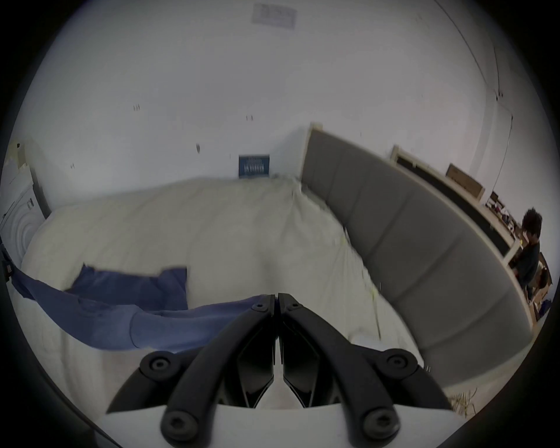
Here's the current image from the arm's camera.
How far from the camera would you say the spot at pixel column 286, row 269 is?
439 millimetres
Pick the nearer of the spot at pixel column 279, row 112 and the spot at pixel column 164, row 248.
the spot at pixel column 164, row 248
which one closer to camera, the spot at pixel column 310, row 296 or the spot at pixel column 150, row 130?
the spot at pixel column 310, row 296
